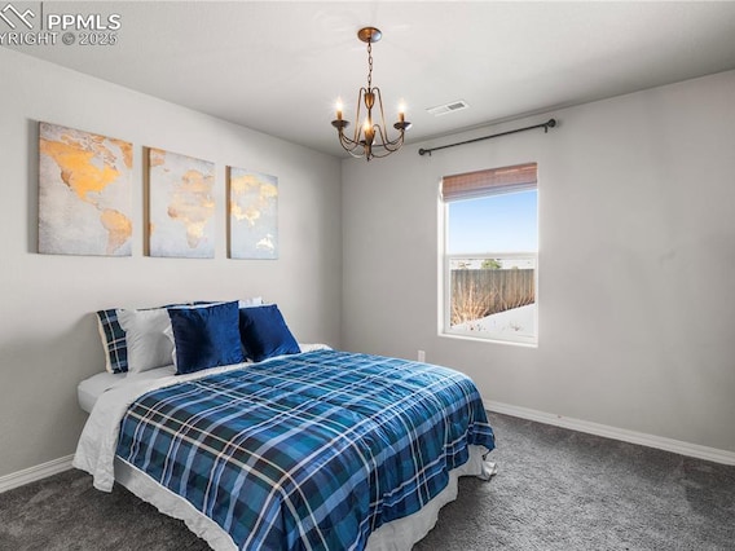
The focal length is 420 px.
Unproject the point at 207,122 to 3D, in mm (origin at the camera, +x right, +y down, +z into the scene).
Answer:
(-1338, -1285, 3537)

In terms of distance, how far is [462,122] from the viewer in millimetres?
3707

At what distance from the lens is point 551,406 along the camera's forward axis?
3427mm

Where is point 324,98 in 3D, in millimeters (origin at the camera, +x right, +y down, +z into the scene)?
(-330, -1347, 3208)

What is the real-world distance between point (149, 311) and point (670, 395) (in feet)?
11.9

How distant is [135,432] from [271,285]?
6.98 feet

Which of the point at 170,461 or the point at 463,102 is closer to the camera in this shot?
the point at 170,461

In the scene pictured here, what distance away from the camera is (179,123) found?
3.34m

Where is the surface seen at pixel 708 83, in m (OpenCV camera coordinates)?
(2.28, -1.28, 2.78)

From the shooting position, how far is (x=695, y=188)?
281 centimetres

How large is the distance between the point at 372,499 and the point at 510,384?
7.59ft

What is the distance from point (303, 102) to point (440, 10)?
57.2 inches

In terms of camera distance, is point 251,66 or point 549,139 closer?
point 251,66

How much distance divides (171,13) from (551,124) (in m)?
2.75

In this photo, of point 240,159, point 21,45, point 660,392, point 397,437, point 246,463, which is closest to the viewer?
point 246,463

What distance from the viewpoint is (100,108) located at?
2880 mm

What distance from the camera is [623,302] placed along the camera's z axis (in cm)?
309

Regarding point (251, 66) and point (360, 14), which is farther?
point (251, 66)

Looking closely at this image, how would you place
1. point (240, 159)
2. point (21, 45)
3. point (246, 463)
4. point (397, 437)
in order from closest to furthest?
point (246, 463) → point (397, 437) → point (21, 45) → point (240, 159)

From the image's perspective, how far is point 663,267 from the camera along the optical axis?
2.93 m

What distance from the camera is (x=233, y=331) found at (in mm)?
2879

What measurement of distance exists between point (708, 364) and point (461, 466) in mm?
1869

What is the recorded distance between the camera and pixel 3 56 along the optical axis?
2.47 meters
